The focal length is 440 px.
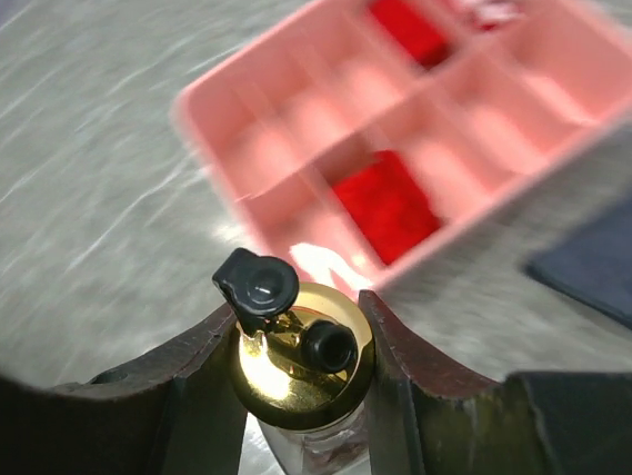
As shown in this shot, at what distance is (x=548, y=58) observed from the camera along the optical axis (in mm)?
382

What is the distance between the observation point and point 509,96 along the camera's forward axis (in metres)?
0.37

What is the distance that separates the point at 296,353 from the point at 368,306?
0.03 metres

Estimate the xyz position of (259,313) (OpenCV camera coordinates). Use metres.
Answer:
(-0.013, 0.017, 0.100)

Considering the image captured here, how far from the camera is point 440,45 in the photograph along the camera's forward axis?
1.230 ft

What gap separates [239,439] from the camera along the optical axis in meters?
0.11

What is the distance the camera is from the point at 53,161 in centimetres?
49.4

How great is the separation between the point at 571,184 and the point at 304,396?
0.36 meters

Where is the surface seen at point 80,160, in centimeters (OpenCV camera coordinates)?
(-26.1, -8.5, 48.6)

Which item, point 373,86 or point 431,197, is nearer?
point 431,197

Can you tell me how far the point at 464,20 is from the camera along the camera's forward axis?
0.37 m

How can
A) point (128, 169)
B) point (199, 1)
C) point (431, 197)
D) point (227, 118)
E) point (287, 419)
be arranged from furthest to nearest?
1. point (199, 1)
2. point (128, 169)
3. point (227, 118)
4. point (431, 197)
5. point (287, 419)

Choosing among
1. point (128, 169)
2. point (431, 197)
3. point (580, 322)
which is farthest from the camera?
point (128, 169)

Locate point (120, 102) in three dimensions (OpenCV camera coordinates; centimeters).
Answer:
(-22.3, -15.3, 50.1)

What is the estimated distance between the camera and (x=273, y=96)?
0.43 metres

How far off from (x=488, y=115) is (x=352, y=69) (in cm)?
14.1

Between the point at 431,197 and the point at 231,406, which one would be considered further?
the point at 431,197

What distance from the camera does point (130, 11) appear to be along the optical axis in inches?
21.44

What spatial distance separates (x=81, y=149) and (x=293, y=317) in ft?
1.57

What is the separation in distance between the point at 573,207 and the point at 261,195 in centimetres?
26.1

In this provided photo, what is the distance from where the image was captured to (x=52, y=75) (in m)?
0.54

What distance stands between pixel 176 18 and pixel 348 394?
1.787 ft
